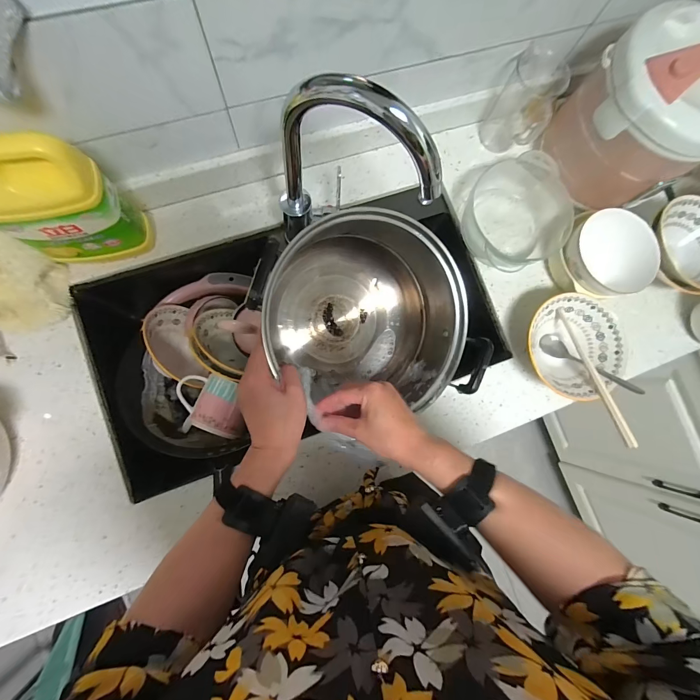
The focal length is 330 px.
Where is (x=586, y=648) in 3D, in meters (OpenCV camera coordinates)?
(0.176, 0.221, 0.244)

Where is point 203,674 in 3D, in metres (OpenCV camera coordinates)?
(-0.095, 0.211, 0.214)

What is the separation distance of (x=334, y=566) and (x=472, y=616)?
12.9 centimetres

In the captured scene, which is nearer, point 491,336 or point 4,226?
point 4,226

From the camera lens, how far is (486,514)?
0.298 meters

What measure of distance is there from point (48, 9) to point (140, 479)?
63.0 centimetres

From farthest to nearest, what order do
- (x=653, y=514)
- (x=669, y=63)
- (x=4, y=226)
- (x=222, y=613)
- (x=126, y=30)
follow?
1. (x=653, y=514)
2. (x=669, y=63)
3. (x=4, y=226)
4. (x=126, y=30)
5. (x=222, y=613)

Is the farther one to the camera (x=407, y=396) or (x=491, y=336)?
(x=491, y=336)

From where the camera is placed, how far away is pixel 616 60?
0.474 meters

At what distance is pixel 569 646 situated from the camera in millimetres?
253

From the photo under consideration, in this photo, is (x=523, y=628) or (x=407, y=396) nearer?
(x=523, y=628)

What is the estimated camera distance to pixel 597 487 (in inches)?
45.70

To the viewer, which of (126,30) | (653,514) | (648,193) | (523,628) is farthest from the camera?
(653,514)

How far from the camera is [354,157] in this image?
60.3cm

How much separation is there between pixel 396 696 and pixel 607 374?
58.4 cm

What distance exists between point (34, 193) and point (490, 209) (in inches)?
26.68

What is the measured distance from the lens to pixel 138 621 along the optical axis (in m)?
0.257

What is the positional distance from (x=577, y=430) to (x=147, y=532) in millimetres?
1307

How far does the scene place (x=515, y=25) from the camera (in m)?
0.495

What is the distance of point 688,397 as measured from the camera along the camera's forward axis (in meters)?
0.770

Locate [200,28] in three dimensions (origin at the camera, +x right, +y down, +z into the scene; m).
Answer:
(-0.158, -0.341, 0.348)

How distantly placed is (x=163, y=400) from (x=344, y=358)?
13.88 inches

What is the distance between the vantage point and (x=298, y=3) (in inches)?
14.08
